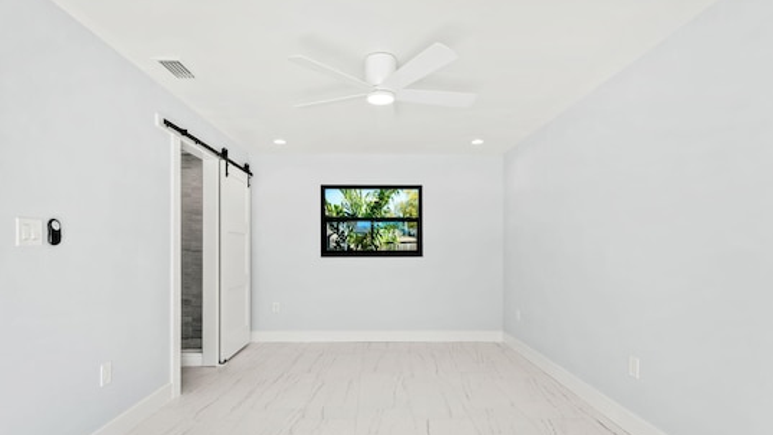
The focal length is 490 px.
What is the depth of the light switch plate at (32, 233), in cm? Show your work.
Opposite edges: (15, 231), (45, 231)
Physical size ≈ 12.7 cm
Size in the image = 45 - 15 = 30 px
Depth = focal length × physical size / size in the image = 490 × 12.7 / 30 = 207.4 cm
